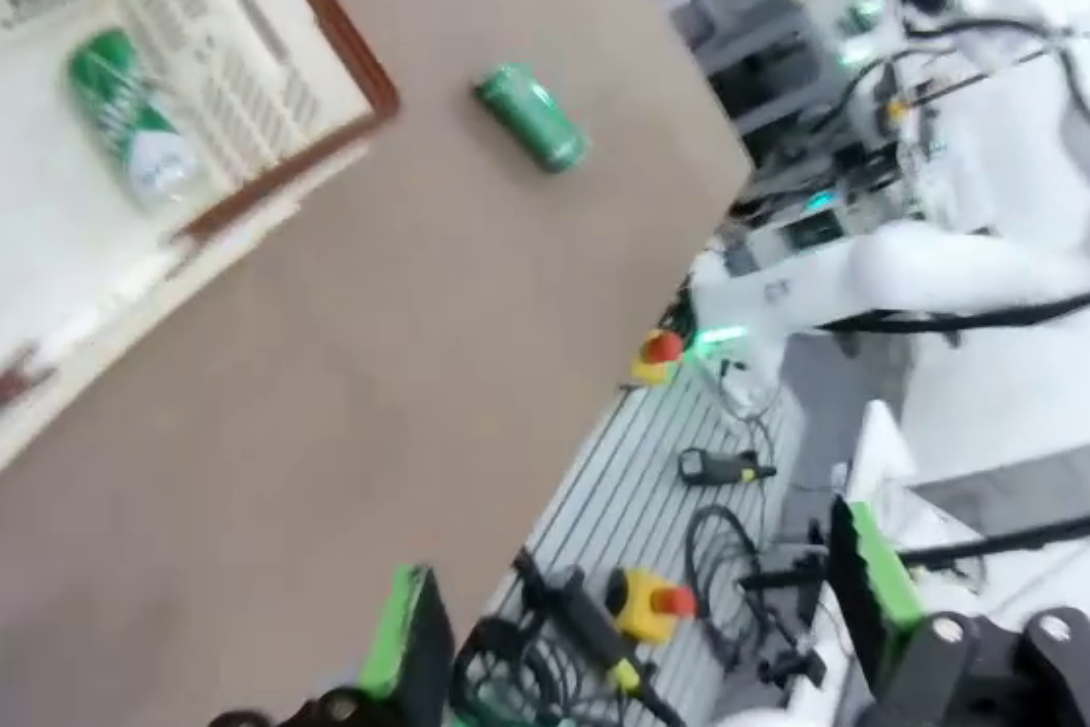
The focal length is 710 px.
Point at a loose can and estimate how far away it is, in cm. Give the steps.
Position in the image: (532, 116)
Edge pixels: (513, 136), (554, 99)
Size in the image = sqrt((554 - 513)**2 + (136 - 99)**2) = 55 px
Actual size ~ 5.7 cm
Depth = focal length * actual size / size in the image = 710 * 5.7 / 55 = 73.6 cm
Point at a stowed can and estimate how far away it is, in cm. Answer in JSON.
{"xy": [130, 112], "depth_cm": 37.4}
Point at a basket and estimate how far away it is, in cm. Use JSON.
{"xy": [293, 22], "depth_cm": 33.0}
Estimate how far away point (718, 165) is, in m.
1.065
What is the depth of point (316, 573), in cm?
46.4
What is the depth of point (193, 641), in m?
0.381
